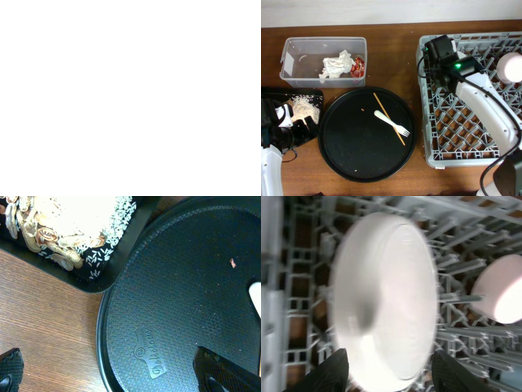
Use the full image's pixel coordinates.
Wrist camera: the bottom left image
Prompt: Find: distance between gripper tips and the shallow black tray at pixel <97, 282>. Reply in plain English.
Response: It's 12.0 cm.

